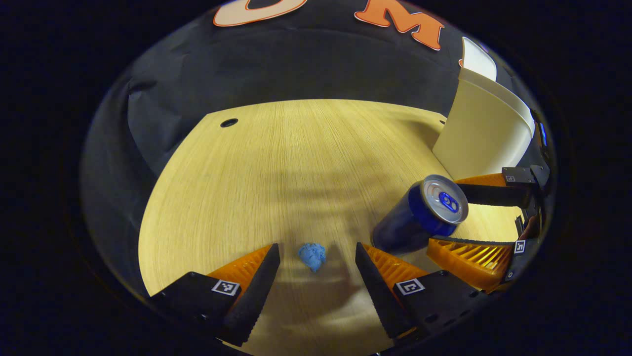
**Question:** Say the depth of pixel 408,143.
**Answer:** That's 31.4 centimeters.

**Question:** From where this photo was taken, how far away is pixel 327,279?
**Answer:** Close to 13.9 centimeters.

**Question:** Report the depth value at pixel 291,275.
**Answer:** Maybe 14.1 centimeters.

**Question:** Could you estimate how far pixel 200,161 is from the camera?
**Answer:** Around 24.5 centimeters.

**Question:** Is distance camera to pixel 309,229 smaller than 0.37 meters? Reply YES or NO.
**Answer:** YES

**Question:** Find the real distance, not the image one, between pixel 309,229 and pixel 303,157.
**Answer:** Roughly 13.6 centimeters.

